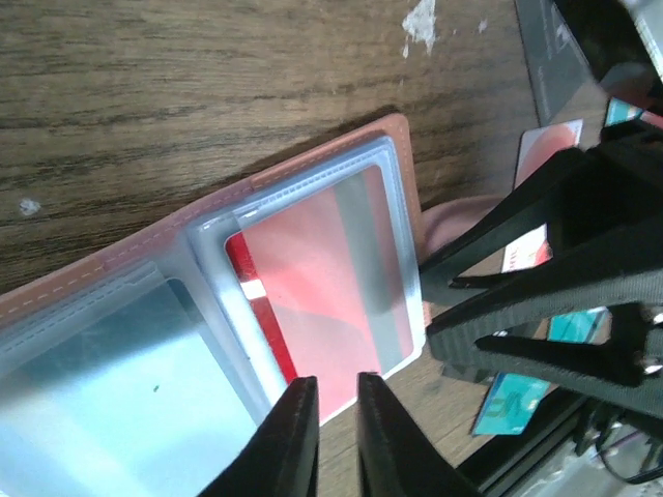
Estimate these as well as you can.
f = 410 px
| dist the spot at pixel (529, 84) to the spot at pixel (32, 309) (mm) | 194 |
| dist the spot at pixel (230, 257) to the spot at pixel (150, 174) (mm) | 28 |
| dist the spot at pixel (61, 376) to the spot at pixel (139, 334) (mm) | 18 |
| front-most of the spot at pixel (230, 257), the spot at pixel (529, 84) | spot at pixel (230, 257) |
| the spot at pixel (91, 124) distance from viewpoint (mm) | 88 |
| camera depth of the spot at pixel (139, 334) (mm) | 97 |
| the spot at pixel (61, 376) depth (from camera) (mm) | 90 |
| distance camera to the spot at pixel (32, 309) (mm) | 87 |
